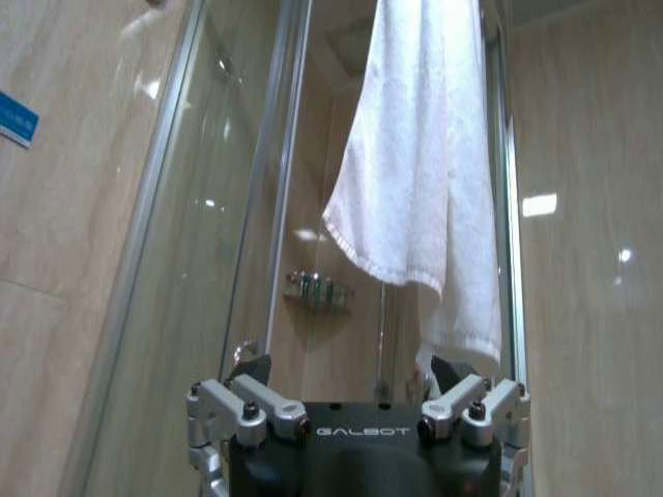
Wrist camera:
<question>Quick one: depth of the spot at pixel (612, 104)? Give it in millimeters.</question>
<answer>1236 mm, roughly.</answer>
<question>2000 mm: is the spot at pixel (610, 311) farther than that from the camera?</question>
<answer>No</answer>
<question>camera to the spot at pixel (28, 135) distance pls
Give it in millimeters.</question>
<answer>Estimated at 721 mm.</answer>
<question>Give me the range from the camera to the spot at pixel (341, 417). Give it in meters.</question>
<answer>About 0.130 m from the camera.</answer>
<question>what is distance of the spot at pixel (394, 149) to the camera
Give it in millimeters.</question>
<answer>Roughly 653 mm from the viewpoint.</answer>
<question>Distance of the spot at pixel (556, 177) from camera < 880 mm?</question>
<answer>No</answer>
